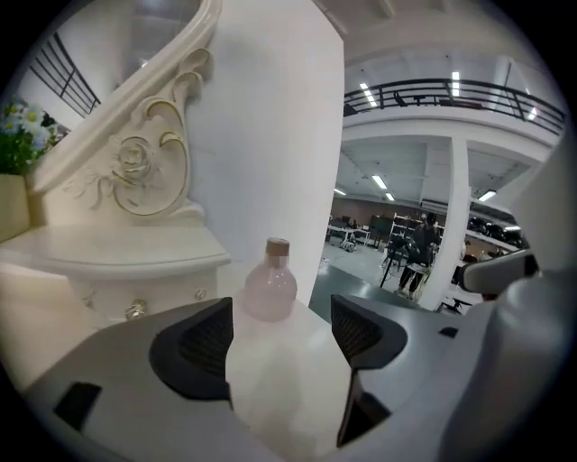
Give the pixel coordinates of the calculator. This photo doesn't show any calculator.
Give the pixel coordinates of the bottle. x=270, y=285
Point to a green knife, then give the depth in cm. No green knife in view, so I can't say.
